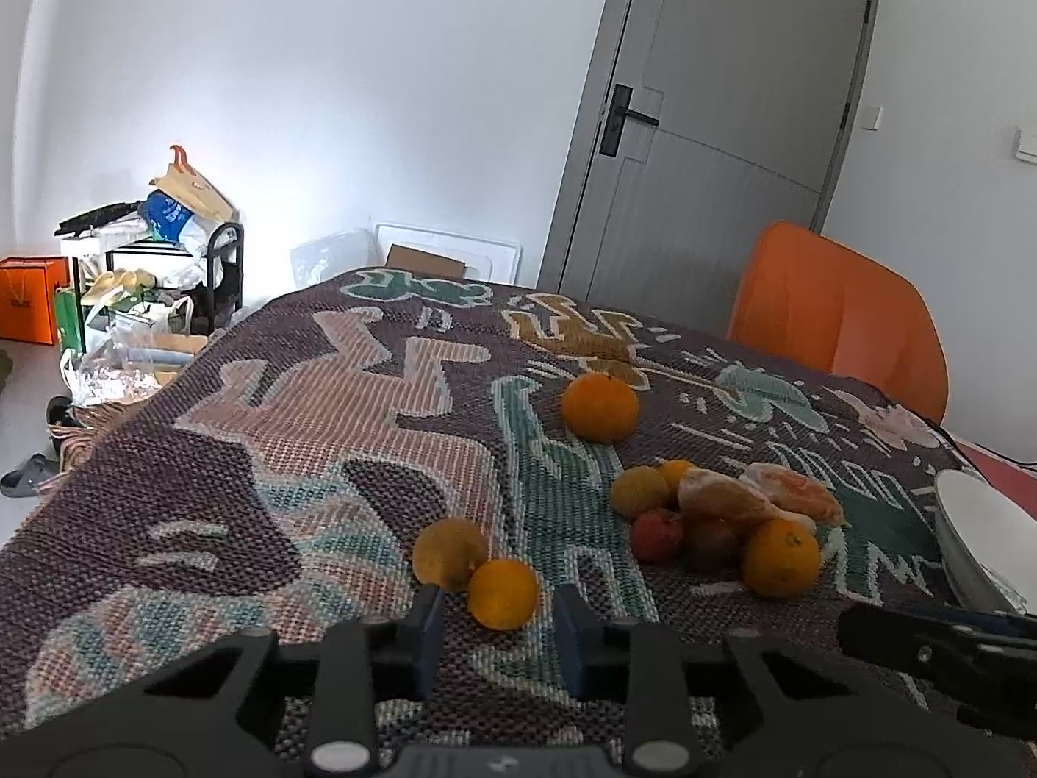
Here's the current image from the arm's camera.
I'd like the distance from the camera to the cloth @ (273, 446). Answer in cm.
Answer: 23 cm.
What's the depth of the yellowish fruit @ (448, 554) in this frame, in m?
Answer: 0.19 m.
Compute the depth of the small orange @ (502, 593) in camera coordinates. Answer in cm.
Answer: 18 cm.
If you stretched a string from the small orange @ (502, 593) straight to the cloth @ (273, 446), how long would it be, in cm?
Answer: 13 cm.
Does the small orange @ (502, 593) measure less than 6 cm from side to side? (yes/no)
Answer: Yes.
